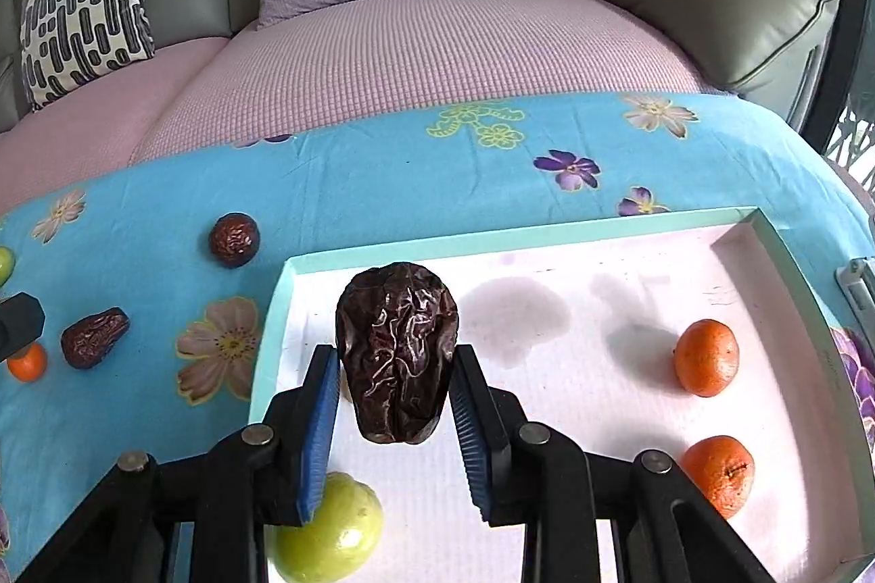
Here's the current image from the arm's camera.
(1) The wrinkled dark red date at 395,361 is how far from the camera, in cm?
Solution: 11.1cm
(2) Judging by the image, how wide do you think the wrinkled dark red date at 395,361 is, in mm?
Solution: 33mm
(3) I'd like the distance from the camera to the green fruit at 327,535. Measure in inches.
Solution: 4.6in
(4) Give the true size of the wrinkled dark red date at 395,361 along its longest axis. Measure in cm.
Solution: 5.3cm
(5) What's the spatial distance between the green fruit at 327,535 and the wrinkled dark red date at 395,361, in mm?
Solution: 72mm
